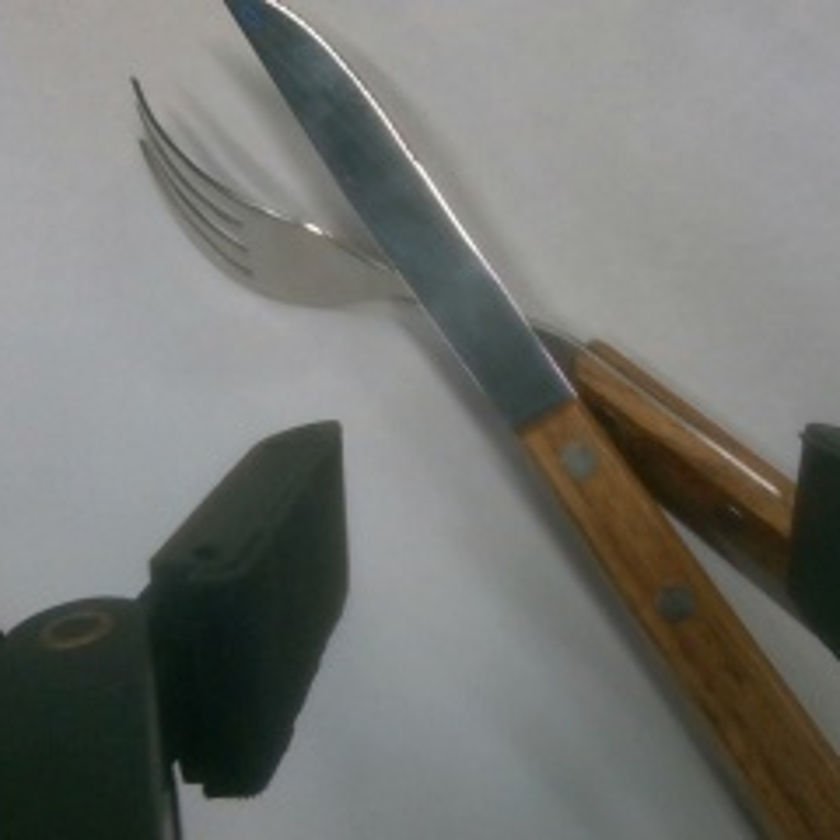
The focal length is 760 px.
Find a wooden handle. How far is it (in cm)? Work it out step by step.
Pixel: (796, 785)
Endpoints: (667, 660), (733, 613)
Apparent size = √((733 - 667)² + (660 - 613)²) = 81 px
Physical size ≈ 1.3 cm
Depth = focal length × physical size / apparent size = 760 × 1.3 / 81 = 12.2 cm
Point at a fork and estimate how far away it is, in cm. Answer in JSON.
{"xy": [715, 481], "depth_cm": 12.8}
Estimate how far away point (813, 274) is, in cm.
14.8
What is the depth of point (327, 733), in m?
0.134
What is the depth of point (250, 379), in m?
0.150
